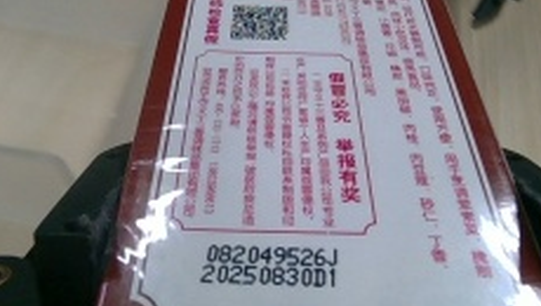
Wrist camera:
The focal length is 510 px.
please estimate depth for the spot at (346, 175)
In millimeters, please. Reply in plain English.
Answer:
The distance between the lens and the spot at (346, 175) is 70 mm.
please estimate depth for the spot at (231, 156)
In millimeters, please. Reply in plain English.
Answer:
The distance between the lens and the spot at (231, 156) is 72 mm.
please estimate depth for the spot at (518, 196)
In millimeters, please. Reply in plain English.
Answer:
The distance between the lens and the spot at (518, 196) is 70 mm.
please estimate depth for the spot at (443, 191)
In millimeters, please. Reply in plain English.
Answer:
The distance between the lens and the spot at (443, 191) is 69 mm.
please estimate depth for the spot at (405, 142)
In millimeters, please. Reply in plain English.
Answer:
The distance between the lens and the spot at (405, 142) is 74 mm.
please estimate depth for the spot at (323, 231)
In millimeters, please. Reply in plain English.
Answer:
The distance between the lens and the spot at (323, 231) is 64 mm.
